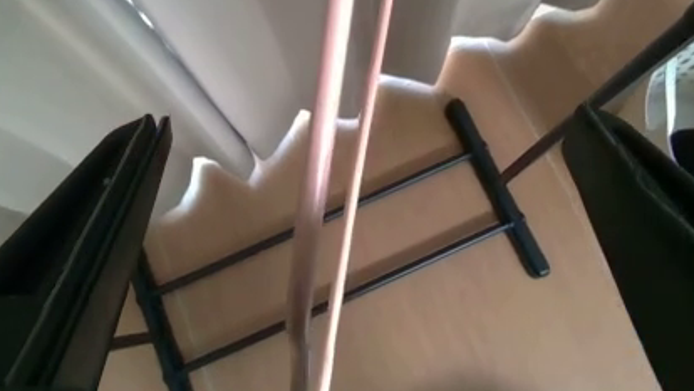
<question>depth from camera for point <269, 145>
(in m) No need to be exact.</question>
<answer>1.15 meters</answer>
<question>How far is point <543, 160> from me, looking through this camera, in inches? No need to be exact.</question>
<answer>47 inches</answer>
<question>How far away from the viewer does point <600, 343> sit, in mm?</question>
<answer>1132 millimeters</answer>
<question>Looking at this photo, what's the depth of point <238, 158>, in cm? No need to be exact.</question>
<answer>108 centimeters</answer>
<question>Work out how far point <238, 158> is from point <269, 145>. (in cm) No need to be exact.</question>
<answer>9 centimeters</answer>
